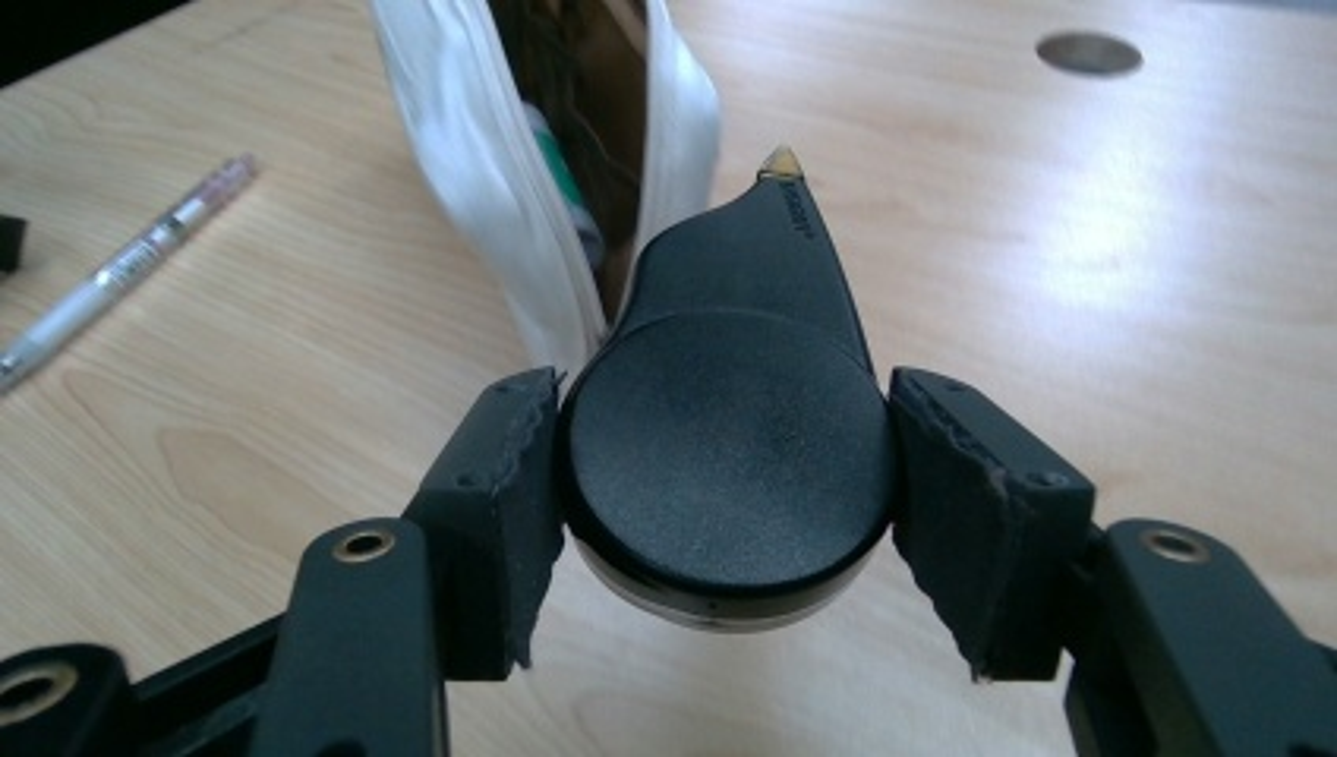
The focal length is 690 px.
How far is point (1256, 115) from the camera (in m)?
0.307
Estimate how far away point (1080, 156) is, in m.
0.296
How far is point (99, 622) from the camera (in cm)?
19.0
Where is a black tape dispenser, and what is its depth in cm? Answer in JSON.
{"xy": [726, 458], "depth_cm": 8.7}
